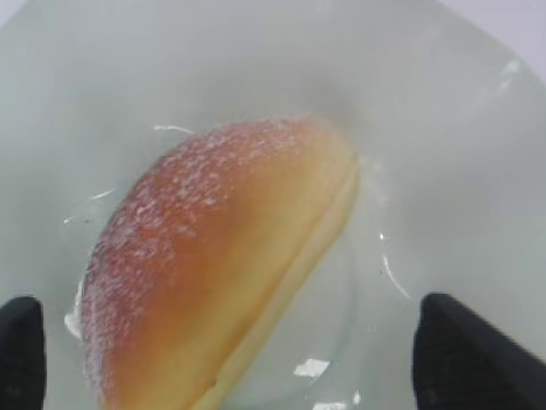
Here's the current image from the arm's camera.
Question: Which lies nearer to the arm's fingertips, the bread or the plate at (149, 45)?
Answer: bread

